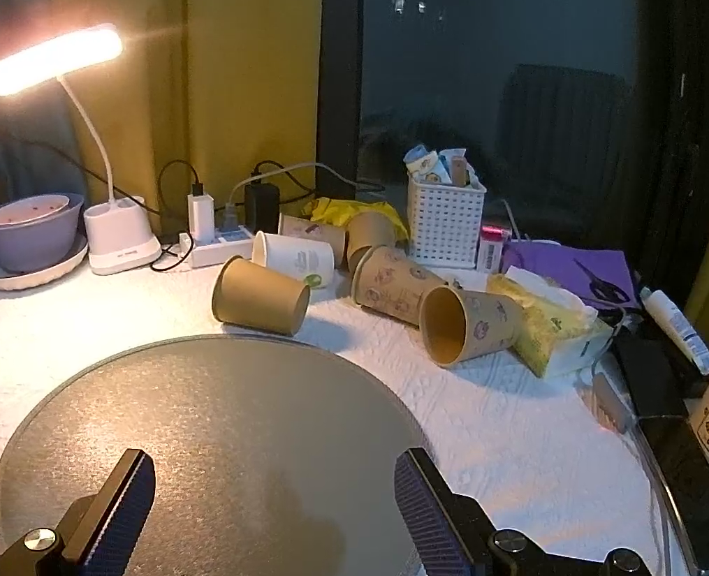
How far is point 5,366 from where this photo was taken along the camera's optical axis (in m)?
0.312

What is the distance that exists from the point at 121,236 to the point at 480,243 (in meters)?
0.505

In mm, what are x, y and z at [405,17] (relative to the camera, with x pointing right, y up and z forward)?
(103, 444, 606)

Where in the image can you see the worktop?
(525, 442)

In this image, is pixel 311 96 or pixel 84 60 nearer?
pixel 84 60

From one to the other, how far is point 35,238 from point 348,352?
0.419 metres

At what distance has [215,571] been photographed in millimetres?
190

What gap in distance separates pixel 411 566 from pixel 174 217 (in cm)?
55.7

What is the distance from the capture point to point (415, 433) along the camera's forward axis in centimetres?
31.0

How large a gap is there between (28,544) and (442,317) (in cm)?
39.1

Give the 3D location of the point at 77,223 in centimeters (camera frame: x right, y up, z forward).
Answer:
(-37.9, 10.1, 50.6)

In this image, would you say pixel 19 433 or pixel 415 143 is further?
pixel 415 143

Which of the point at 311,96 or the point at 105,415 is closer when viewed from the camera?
the point at 105,415

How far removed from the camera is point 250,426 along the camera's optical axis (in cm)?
29.9

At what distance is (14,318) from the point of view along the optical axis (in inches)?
15.21

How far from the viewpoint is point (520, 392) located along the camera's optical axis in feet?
1.205

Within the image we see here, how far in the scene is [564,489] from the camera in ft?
0.882

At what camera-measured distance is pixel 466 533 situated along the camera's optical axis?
0.078 metres
